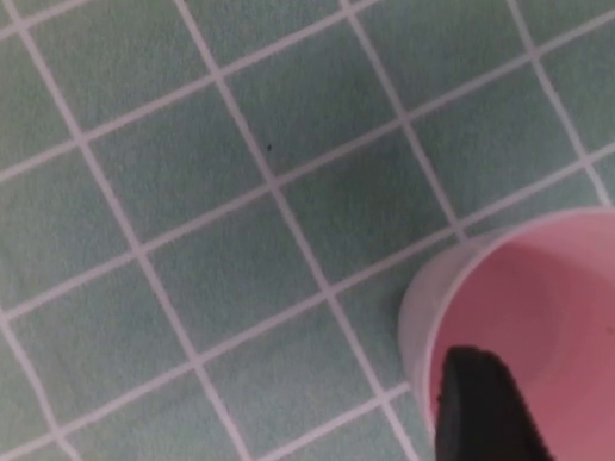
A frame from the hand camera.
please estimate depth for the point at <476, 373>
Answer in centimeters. I'd estimate 10.0 centimeters.
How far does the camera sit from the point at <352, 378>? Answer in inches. The depth is 9.7 inches.
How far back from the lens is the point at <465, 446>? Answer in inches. Estimated at 3.2 inches.
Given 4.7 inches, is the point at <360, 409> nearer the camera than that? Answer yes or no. No.
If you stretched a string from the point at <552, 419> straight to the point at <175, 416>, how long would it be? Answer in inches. Somewhere around 4.9 inches.
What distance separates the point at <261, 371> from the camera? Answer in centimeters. 24.6 centimeters from the camera.
